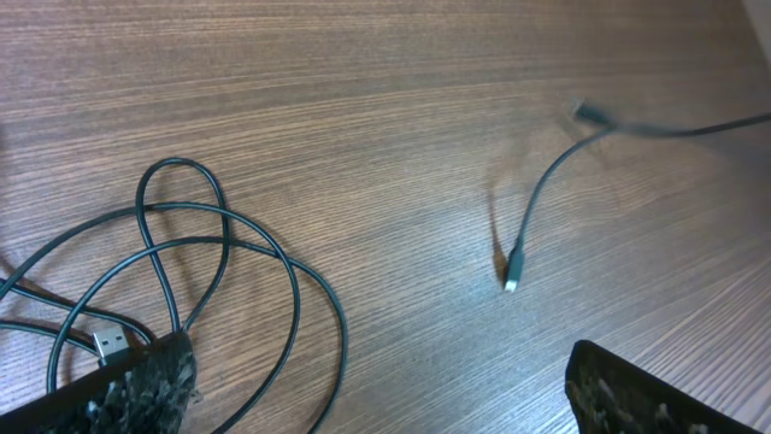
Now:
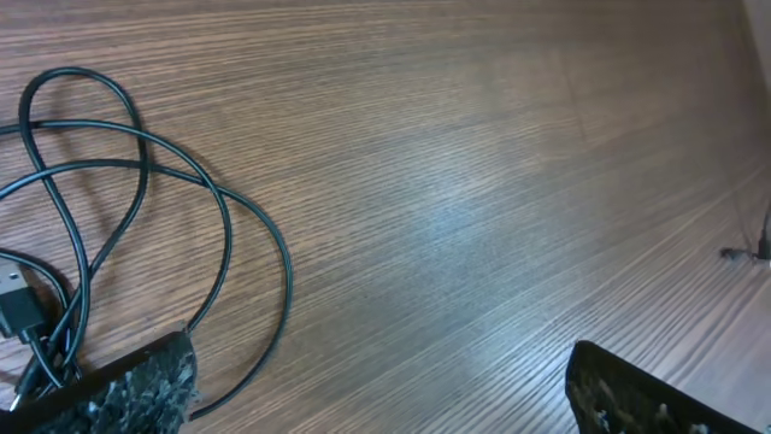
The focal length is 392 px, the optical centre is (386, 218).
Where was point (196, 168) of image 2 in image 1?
[269, 239]
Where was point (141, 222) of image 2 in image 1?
[221, 289]
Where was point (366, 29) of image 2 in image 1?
[414, 113]
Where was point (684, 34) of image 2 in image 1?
[712, 100]
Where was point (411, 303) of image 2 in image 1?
[456, 366]
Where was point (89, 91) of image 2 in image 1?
[186, 175]
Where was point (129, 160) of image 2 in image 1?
[215, 237]
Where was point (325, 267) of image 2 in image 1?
[377, 330]
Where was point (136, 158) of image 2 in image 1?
[220, 233]
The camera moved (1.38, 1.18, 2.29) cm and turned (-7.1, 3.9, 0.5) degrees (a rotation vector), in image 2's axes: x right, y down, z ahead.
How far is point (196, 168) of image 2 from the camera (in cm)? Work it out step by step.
Same point in image 1: (269, 239)
Lens distortion: small
Corrected for the turn = (269, 239) rotated by (7.1, -3.9, -0.5) degrees = (239, 191)
Disparity in x = 239 - 196 = 43 px
Pixels from centre = 239 - 386 = -147 px
Depth = (focal length * move right - pixels from centre * move ahead) / disparity = (392 * 1.38 - (-147) * 2.29) / 43 = (540.96 - (-336.63)) / 43 = 877.59 / 43 = 20.4 cm
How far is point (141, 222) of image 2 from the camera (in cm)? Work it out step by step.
Same point in image 1: (221, 289)
Lens distortion: small
Corrected for the turn = (221, 289) rotated by (7.1, -3.9, -0.5) degrees = (192, 243)
Disparity in x = 192 - 141 = 51 px
Pixels from centre = 192 - 386 = -194 px
Depth = (focal length * move right - pixels from centre * move ahead) / disparity = (392 * 1.38 - (-194) * 2.29) / 51 = (540.96 - (-444.26)) / 51 = 985.22 / 51 = 19.3 cm
